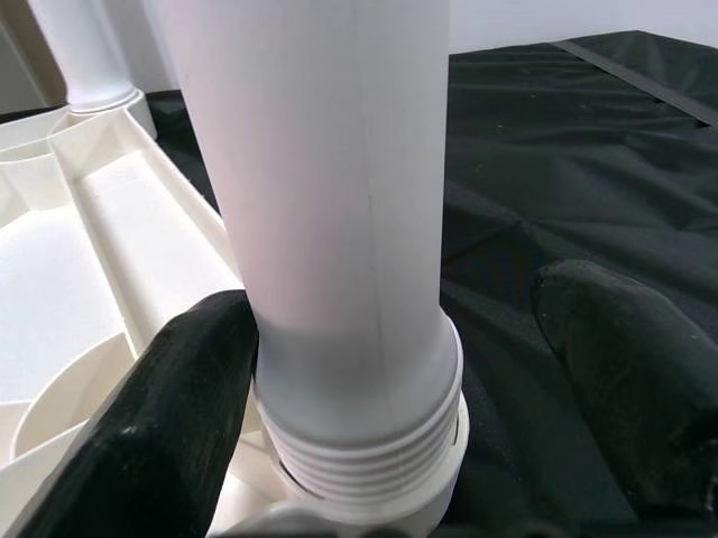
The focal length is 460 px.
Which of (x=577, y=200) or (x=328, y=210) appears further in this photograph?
(x=577, y=200)

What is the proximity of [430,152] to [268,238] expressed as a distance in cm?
2.7

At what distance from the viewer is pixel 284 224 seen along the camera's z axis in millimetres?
67

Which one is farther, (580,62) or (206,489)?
(580,62)

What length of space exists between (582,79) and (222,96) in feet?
1.334

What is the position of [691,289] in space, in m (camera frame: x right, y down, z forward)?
(0.123, 0.010, 0.169)

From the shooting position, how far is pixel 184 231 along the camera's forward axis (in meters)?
0.232

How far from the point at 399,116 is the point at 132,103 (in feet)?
1.048

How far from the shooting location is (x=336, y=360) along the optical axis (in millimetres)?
80

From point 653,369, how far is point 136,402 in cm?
7.1

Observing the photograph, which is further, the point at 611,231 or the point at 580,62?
the point at 580,62

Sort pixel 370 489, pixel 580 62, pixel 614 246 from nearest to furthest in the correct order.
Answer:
pixel 370 489, pixel 614 246, pixel 580 62

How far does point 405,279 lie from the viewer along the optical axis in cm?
7.5

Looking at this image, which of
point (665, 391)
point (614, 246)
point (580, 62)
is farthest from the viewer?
point (580, 62)

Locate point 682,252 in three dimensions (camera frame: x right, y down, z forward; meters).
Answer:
(0.132, -0.004, 0.187)

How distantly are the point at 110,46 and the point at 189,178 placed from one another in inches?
5.05

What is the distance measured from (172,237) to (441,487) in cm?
18.3

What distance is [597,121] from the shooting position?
30.7cm

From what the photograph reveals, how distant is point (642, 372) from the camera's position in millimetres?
65

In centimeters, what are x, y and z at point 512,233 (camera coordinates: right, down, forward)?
(7.0, -1.3, 20.9)

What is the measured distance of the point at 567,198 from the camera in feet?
0.753

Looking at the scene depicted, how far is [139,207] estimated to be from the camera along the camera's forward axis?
255mm

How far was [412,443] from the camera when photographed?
0.296 feet
